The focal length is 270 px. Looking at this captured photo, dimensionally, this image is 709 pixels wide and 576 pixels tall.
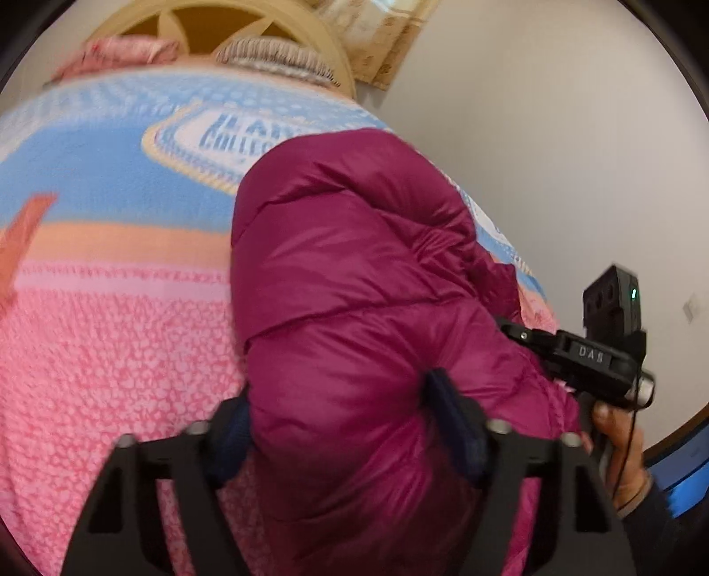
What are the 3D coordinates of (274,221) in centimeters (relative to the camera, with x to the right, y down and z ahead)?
(-3.5, -3.8, 12.0)

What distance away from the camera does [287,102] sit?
0.577 meters

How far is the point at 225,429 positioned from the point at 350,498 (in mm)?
52

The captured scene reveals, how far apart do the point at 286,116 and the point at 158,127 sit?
0.957ft

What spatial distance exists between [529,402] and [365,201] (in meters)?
0.132

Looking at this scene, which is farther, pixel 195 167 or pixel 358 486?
pixel 195 167

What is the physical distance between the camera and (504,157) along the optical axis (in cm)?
116.3

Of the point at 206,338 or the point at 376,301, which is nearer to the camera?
the point at 376,301

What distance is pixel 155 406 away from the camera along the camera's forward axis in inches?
3.86

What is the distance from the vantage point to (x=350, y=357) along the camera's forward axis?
3.77 inches

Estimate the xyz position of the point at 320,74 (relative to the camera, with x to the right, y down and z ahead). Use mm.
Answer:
(-144, -1132, 991)

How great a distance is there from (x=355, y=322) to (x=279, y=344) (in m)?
0.030

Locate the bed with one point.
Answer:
(111, 353)

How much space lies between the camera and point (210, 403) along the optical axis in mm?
112

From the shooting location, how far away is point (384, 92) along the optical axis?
142.1cm

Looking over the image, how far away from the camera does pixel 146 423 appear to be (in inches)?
3.59

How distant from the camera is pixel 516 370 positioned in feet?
0.402
